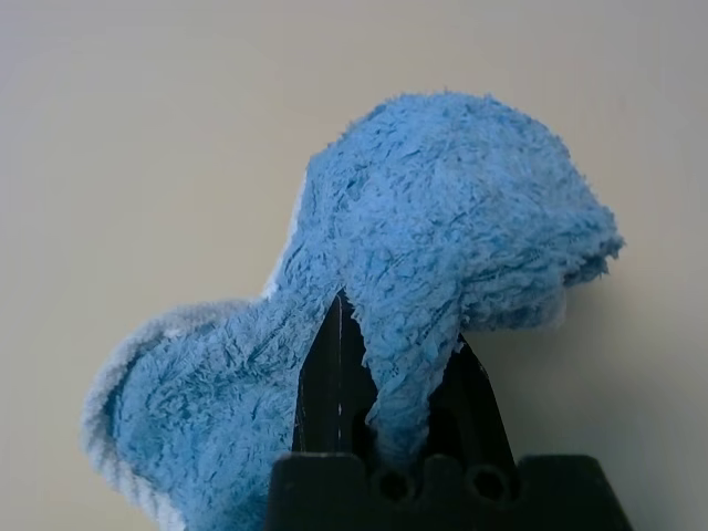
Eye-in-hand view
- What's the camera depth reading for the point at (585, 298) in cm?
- 16.6 cm.
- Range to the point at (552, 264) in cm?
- 8.7 cm.
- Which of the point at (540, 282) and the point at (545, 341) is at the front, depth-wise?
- The point at (540, 282).
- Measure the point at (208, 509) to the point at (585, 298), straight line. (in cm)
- 14.7 cm.
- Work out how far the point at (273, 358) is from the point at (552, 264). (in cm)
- 6.5 cm.
